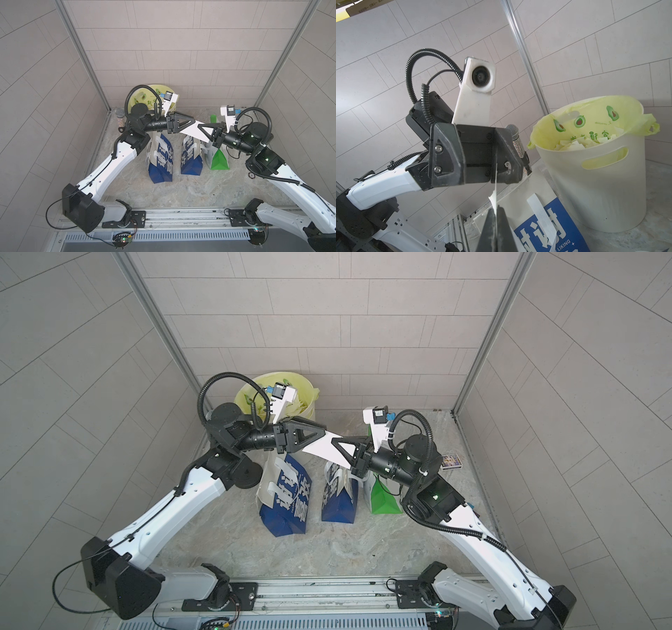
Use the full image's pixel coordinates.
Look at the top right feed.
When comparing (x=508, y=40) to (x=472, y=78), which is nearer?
(x=472, y=78)

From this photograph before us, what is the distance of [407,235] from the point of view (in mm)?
369

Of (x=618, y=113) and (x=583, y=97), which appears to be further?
(x=583, y=97)

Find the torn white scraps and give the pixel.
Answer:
(577, 145)

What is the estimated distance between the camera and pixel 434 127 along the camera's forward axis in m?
0.161

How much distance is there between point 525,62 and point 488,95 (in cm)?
67.7

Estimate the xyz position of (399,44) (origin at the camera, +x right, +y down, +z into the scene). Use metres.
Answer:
(-0.439, -0.318, 0.582)

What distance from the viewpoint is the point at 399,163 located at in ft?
0.958

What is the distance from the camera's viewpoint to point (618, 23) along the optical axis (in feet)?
1.429

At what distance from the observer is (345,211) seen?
11.08 inches

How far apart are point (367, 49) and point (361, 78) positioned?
10.7 centimetres

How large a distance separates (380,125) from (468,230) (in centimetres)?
60.0

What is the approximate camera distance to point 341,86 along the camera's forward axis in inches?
20.37

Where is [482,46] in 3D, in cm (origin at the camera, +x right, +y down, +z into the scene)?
(-11.2, -36.6, 71.9)

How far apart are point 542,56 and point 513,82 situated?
18.5cm

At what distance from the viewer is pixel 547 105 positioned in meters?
0.851

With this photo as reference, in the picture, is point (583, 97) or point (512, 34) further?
point (512, 34)

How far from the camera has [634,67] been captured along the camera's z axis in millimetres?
454
